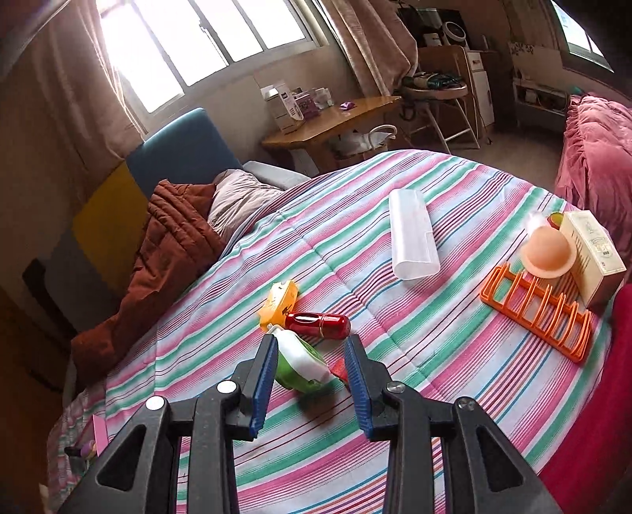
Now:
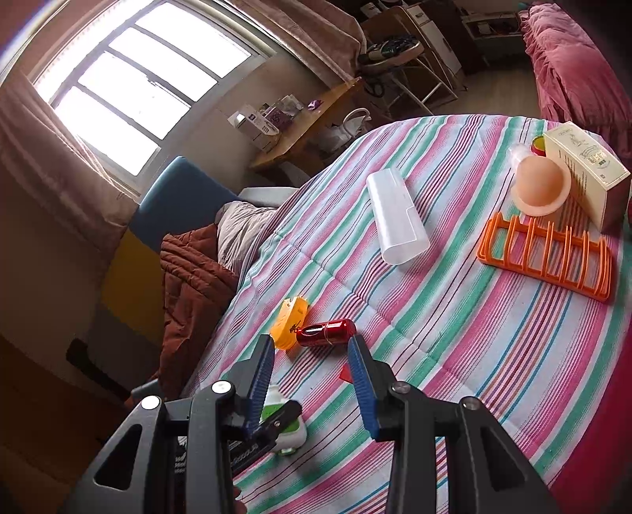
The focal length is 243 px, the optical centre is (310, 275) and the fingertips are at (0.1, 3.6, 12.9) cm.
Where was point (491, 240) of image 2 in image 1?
[497, 285]
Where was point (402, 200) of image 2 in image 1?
[422, 223]
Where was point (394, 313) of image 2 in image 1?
[392, 323]
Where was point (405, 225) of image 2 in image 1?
[421, 246]
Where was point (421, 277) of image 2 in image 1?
[424, 298]
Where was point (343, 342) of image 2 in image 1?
[335, 337]
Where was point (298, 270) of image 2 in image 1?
[296, 255]
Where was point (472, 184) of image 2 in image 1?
[487, 230]
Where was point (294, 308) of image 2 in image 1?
[287, 292]
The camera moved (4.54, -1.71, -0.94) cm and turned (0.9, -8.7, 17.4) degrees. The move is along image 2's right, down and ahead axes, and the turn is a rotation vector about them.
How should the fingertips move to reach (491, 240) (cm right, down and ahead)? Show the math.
Match in image 1: (497, 285)
Lens distortion: too large to triangulate
Depth by eye ~ 17.1 cm
Right of the camera ~ 16.2 cm
Down from the camera ~ -3.2 cm
Offset = (right, down, depth) - fingertips = (16.2, -3.2, 17.1) - (0.1, 3.6, 12.9) = (16.1, -6.8, 4.2) cm
Would the fingertips close on that exact spot? no
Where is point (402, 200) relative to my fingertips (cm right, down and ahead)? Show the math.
Match in image 1: (422, 223)
Lens distortion: small
Without the rotation = (422, 223) rotated by (-0.9, 8.7, -17.4) degrees = (447, 184)
Shift in x = 447 - 402 = 45 px
Pixels from centre = 447 - 310 = 137 px
Depth = (focal length * move right - pixels from centre * move ahead) / shift = (243 * 4.54 - 137 * (-0.94)) / 45 = (1103.22 - (-128.78)) / 45 = 1232 / 45 = 27.4 cm
Right of the camera ~ 11.3 cm
Down from the camera ~ -9.2 cm
Offset = (right, down, depth) - fingertips = (11.3, -9.2, 27.4) - (0.1, 3.6, 12.9) = (11.2, -12.8, 14.5) cm
Would the fingertips close on that exact spot? no
